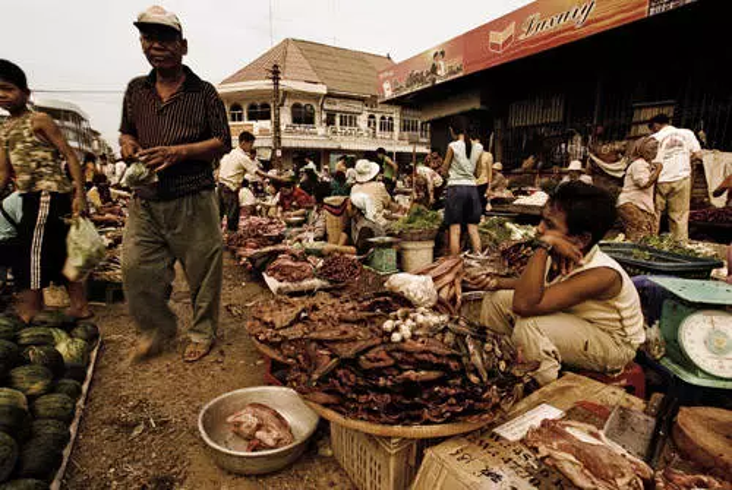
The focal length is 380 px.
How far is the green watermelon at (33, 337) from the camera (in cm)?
278.3
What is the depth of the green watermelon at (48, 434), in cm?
213.9
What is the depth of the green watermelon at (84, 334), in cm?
328.3
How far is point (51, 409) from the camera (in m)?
2.315
